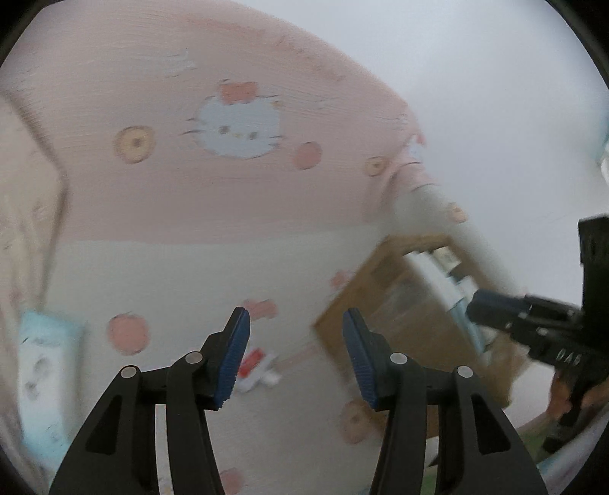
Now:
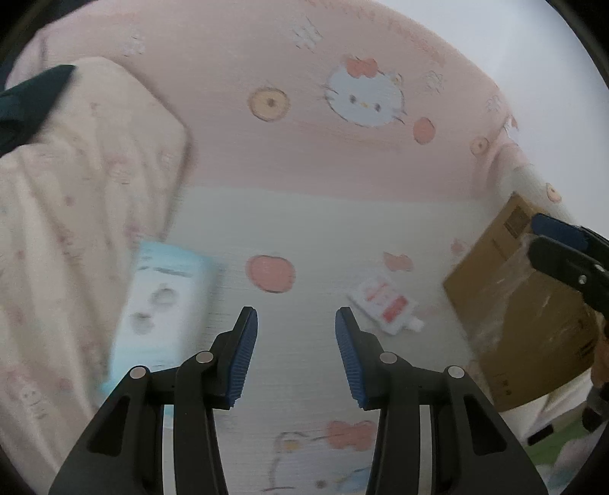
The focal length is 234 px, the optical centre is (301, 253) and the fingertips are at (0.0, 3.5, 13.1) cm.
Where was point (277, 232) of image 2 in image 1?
[135, 289]
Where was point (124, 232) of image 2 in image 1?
[10, 300]
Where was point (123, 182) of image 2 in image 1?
[6, 246]
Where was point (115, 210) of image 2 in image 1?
[2, 276]
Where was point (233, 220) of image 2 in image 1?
[97, 279]
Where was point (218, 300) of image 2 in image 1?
[84, 365]
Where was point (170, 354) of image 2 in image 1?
[55, 418]
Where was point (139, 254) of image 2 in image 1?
[22, 325]
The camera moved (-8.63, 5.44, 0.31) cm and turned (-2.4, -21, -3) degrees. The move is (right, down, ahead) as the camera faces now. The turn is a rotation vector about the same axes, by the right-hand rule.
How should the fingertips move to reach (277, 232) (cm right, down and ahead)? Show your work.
Same point in image 1: (135, 289)
Lens distortion: too large to triangulate
Depth ≈ 31.2 cm
Right of the camera = (x − centre x) × depth / focal length = (277 − 301) × 31.2 / 234 = -3.2 cm
Down from the camera = (y − centre y) × depth / focal length = (232 − 253) × 31.2 / 234 = -2.8 cm
From the fingertips = (right, down, depth) − fingertips = (-3.2, -2.8, 31.2) − (0.0, 3.5, 13.1) = (-3.2, -6.3, 18.1) cm
Between the fingers? no
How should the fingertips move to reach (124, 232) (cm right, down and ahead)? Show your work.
Same point in image 1: (10, 300)
Lens distortion: too large to triangulate
Depth ≈ 20.9 cm
Right of the camera ≈ -20.1 cm
Down from the camera ≈ -2.4 cm
From the fingertips = (right, down, depth) − fingertips = (-20.1, -2.4, 20.9) − (0.0, 3.5, 13.1) = (-20.1, -5.9, 7.8) cm
Between the fingers? no
